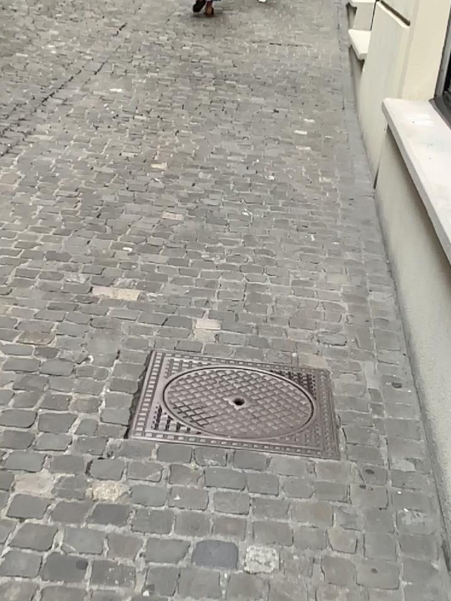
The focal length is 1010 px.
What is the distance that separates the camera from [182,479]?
2629mm

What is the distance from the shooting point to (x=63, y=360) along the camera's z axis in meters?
3.19

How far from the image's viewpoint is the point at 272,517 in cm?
250

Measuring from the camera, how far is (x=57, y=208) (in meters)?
4.58

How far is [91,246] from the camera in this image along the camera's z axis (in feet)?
13.7

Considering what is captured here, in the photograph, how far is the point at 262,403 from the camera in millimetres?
3073

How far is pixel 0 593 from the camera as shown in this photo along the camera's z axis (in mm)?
2129

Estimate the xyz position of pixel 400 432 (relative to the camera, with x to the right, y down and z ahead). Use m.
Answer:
(0.51, 0.39, 2.97)

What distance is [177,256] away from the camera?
419 centimetres

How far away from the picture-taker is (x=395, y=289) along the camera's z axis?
3.92 m

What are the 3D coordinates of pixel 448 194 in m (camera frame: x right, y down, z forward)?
(0.70, -0.33, 3.15)
